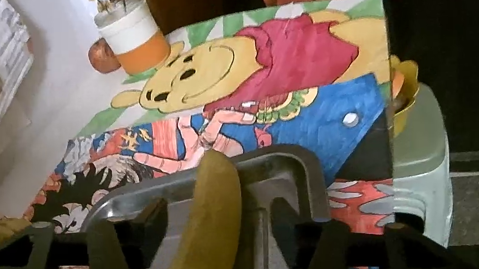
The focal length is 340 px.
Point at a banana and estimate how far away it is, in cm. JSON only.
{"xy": [200, 268], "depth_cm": 17.4}
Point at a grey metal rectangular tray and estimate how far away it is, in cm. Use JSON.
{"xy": [287, 172], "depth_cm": 22.8}
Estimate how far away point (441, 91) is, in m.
0.668
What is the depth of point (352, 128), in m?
0.223
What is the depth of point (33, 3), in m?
0.497
